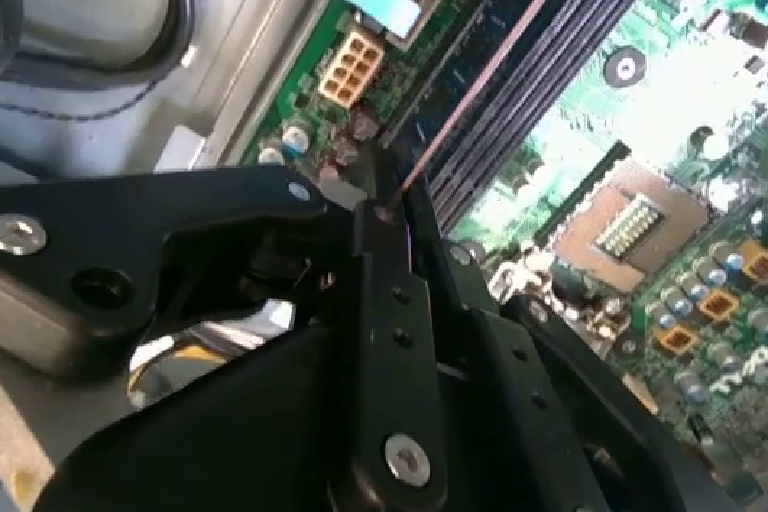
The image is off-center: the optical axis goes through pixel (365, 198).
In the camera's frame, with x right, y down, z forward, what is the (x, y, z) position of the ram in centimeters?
3.4, -3.9, 13.3
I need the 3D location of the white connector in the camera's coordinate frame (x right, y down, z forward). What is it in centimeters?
-0.4, -3.4, 15.0
